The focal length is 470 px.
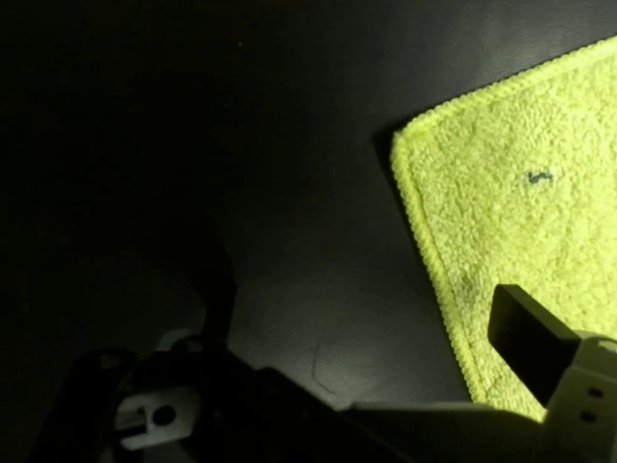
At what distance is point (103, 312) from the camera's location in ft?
0.52

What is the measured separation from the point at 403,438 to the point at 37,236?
0.420 ft

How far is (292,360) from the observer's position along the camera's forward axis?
17.4 centimetres

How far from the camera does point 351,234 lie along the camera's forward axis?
0.546 ft

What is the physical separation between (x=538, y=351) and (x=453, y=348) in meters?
0.05

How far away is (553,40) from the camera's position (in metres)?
0.16

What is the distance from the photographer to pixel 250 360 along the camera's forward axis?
172 mm

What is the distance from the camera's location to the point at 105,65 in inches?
5.53

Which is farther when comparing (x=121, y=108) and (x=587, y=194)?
(x=587, y=194)

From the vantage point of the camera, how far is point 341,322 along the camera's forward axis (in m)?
0.17

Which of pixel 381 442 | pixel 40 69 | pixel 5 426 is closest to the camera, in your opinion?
pixel 381 442

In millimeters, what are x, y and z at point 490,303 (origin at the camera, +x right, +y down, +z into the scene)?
(67, 27, 179)

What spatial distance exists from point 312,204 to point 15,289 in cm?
10.4

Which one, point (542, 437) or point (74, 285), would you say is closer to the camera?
point (542, 437)

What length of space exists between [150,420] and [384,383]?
99 mm

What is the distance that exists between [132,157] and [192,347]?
0.228 ft

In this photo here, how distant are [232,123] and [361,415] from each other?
9.8 centimetres

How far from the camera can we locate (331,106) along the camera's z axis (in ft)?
0.51

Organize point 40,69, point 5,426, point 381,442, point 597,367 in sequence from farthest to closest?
point 5,426 → point 40,69 → point 597,367 → point 381,442

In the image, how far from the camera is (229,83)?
0.15 m

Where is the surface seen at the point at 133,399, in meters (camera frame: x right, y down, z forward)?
(-0.039, 0.038, 0.103)

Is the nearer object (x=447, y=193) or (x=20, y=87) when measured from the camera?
(x=20, y=87)

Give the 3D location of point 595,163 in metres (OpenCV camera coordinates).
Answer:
(0.100, -0.024, 0.172)
